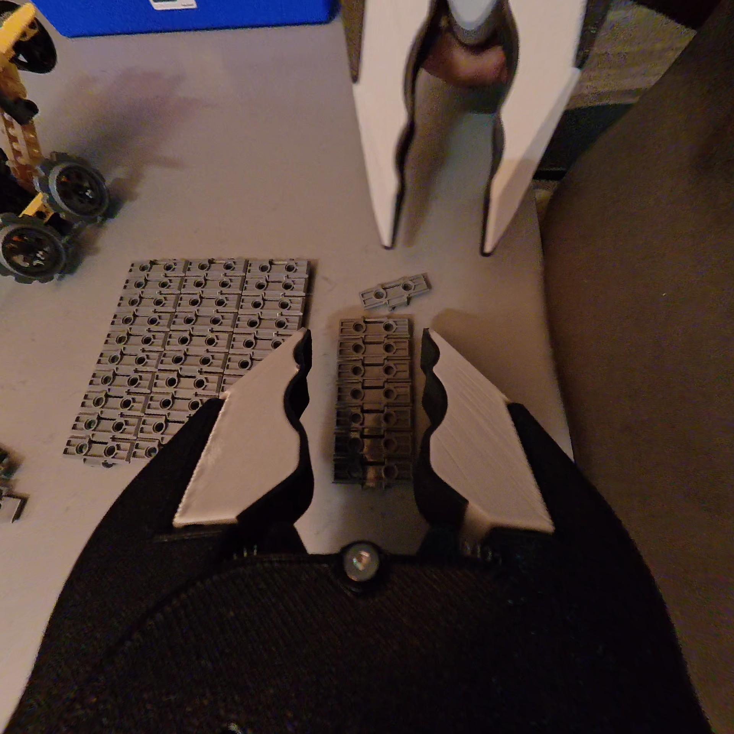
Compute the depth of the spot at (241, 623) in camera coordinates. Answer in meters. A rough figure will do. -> Roughly 0.05 m from the viewpoint.
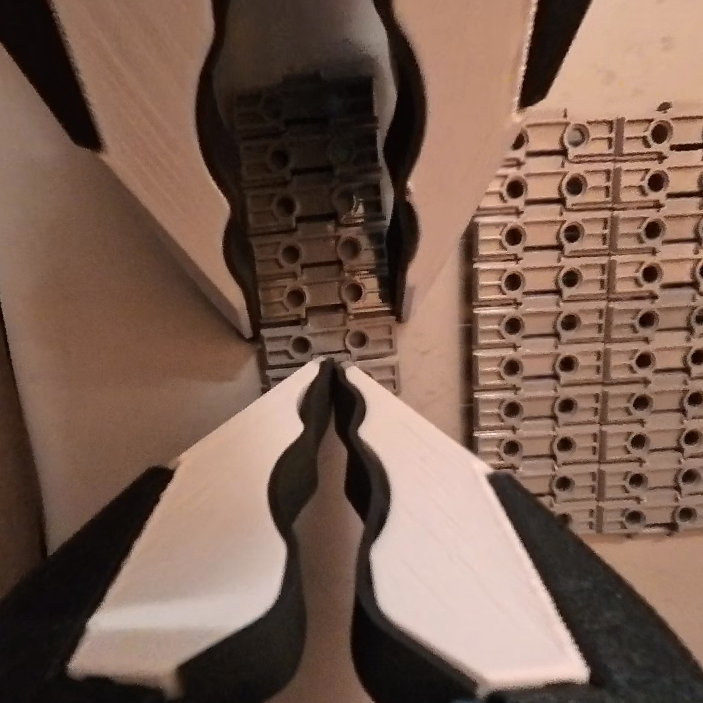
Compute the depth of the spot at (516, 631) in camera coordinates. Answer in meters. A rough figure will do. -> Roughly 0.07 m from the viewpoint.
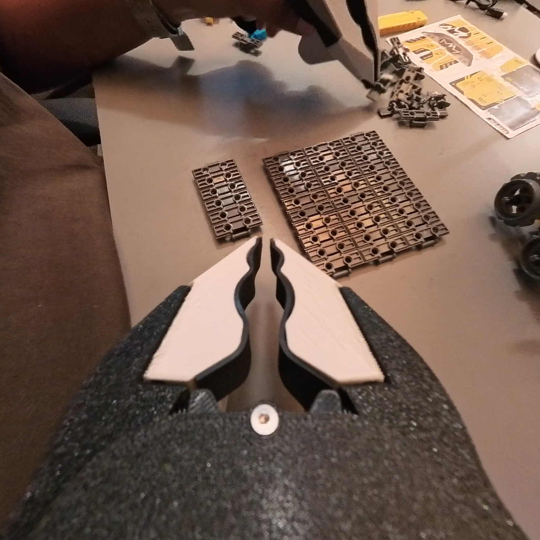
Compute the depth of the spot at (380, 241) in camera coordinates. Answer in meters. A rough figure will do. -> Roughly 0.19 m from the viewpoint.
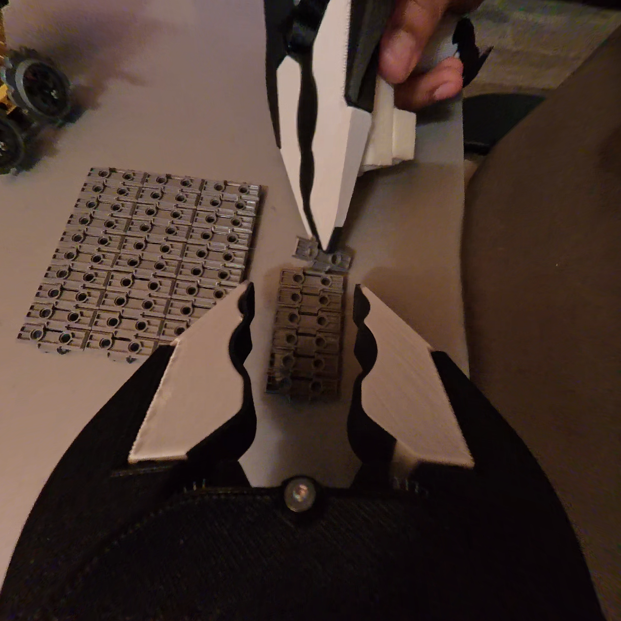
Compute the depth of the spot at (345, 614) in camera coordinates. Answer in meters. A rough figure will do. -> Roughly 0.04 m from the viewpoint.
